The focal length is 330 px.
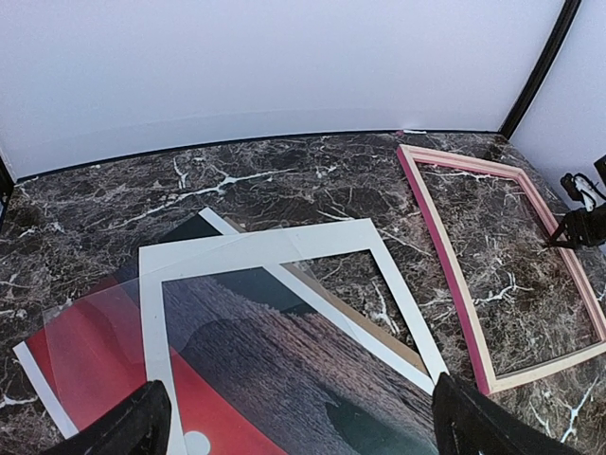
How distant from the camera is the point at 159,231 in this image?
1.241 ft

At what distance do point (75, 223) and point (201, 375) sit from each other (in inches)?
10.34

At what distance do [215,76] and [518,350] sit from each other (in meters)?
0.573

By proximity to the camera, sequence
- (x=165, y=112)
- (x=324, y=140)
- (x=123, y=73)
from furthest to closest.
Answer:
1. (x=324, y=140)
2. (x=165, y=112)
3. (x=123, y=73)

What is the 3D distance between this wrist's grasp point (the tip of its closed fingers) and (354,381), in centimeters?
23.2

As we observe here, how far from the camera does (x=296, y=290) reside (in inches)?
13.94

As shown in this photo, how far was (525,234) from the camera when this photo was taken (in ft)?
1.607

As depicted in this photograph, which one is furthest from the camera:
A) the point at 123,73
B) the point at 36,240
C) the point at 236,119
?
the point at 236,119

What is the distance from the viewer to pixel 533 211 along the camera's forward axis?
54.3 cm

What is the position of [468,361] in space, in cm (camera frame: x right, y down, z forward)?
(20.5, 15.6, 32.5)

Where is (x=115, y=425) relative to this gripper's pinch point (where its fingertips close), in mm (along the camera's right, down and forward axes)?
(-47, -5, -30)

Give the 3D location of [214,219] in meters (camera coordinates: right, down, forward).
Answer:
(-0.100, -0.012, 0.398)

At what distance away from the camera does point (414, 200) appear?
0.490 meters

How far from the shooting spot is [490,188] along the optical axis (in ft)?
1.832

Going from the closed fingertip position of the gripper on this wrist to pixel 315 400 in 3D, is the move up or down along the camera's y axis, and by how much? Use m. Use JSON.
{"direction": "down", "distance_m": 0.108}

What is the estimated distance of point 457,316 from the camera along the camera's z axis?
36.3 cm

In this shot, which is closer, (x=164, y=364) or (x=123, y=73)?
(x=164, y=364)

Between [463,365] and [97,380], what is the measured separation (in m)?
0.394

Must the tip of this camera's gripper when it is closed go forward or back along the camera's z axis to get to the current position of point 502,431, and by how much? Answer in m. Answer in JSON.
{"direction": "back", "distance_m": 0.038}

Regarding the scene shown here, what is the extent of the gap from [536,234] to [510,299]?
0.197 m

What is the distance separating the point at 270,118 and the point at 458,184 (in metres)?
0.359

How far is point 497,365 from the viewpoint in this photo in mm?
324

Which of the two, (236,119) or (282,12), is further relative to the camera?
(236,119)

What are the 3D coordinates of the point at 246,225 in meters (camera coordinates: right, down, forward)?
(-0.060, -0.005, 0.406)

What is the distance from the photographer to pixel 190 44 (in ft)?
1.260

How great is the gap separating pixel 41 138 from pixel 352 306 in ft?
1.681
